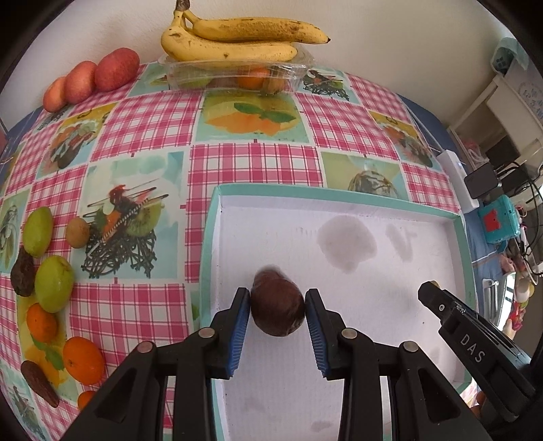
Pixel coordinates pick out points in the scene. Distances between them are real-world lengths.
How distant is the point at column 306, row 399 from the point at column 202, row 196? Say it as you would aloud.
Nineteen centimetres.
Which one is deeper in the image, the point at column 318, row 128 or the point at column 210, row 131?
The point at column 318, row 128.
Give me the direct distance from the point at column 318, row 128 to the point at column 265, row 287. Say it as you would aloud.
Nineteen centimetres.
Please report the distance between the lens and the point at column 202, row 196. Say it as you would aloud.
Sixteen centimetres.
